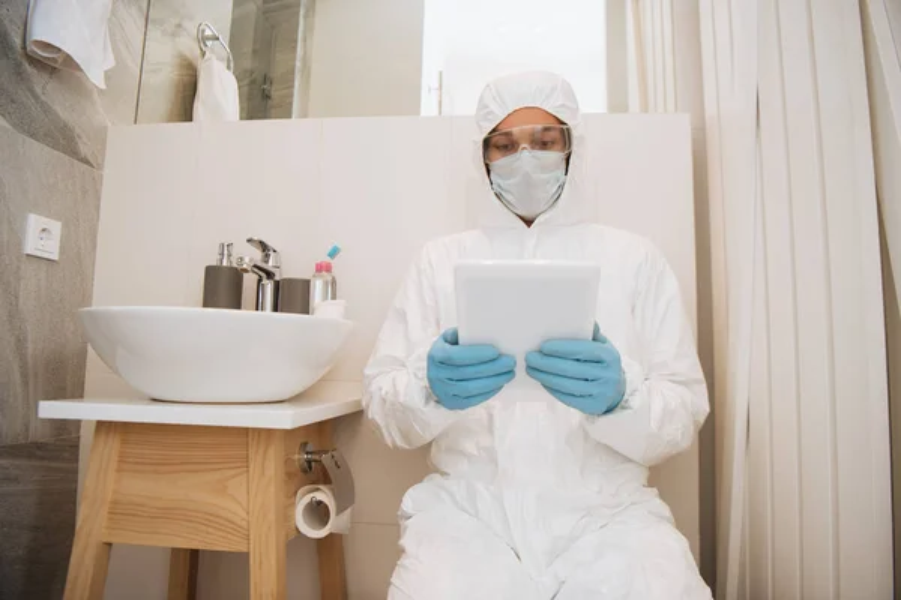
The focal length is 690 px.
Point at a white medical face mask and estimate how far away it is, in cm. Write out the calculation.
Pixel: (529, 180)
Endpoints: (494, 191), (565, 170)
Span in the image = √((565 - 494)² + (191 - 170)²) = 74 px
Physical span ≈ 12.9 cm
Depth = focal length × physical span / span in the image = 690 × 12.9 / 74 = 120.3 cm
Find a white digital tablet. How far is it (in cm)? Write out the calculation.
Pixel: (524, 303)
Endpoints: (457, 309), (596, 299)
Span in the image = √((596 - 457)² + (309 - 299)²) = 139 px
Physical span ≈ 17.3 cm
Depth = focal length × physical span / span in the image = 690 × 17.3 / 139 = 85.9 cm
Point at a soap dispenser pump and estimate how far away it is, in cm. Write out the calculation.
Pixel: (222, 282)
Endpoints: (221, 308), (226, 243)
Span in the image = √((226 - 221)² + (308 - 243)²) = 65 px
Physical span ≈ 12.8 cm
Depth = focal length × physical span / span in the image = 690 × 12.8 / 65 = 135.9 cm
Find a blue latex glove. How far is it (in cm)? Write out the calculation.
Pixel: (580, 372)
Endpoints: (526, 354), (625, 389)
Span in the image = √((625 - 526)² + (389 - 354)²) = 105 px
Physical span ≈ 14.0 cm
Depth = focal length × physical span / span in the image = 690 × 14.0 / 105 = 92.0 cm
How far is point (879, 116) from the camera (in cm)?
89.5
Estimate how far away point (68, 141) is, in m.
1.40
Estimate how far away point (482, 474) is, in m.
1.09
